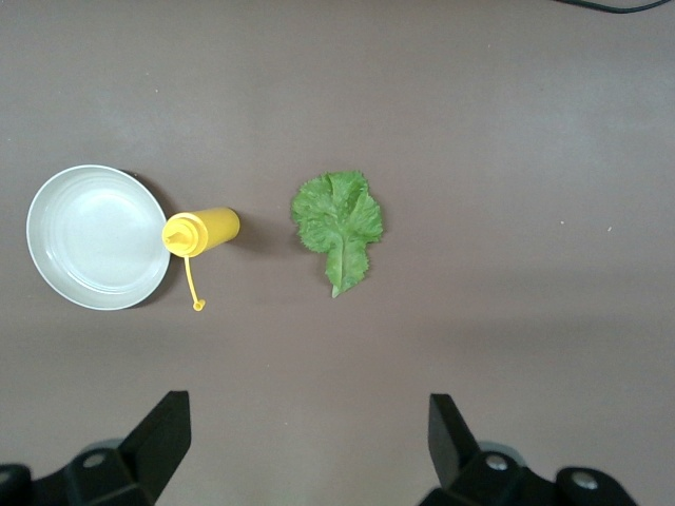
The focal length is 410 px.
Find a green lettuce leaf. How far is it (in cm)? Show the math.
Position in the image: (338, 221)
Edges: (317, 177), (365, 274)
Size in the image = √((365 - 317)² + (274 - 177)²) = 108 px
Actual size ≈ 14.6 cm
Distance = focal length × actual size / size in the image = 410 × 14.6 / 108 = 55.4 cm
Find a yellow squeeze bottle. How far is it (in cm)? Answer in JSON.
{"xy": [203, 231], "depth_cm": 42.9}
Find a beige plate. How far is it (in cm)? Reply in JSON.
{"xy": [96, 237], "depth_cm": 56.8}
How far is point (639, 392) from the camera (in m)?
0.584
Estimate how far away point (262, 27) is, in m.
0.518
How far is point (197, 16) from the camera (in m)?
0.518
